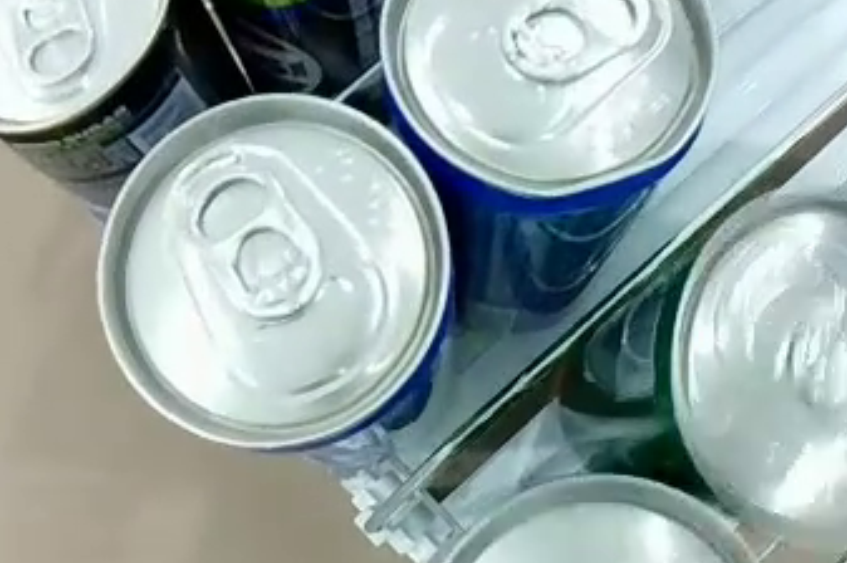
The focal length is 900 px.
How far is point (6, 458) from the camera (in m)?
0.257
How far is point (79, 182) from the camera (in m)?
0.170
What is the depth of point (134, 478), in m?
0.259
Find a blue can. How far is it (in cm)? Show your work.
Location: (272, 267)
Opposite edges: (249, 445), (306, 95)
Size in pixels = √((306 − 249)² + (445 − 95)²) = 355 px
True size ≈ 5.1 cm
Distance from the camera = focal length × true size ÷ size in pixels = 900 × 5.1 ÷ 355 = 12.9 cm
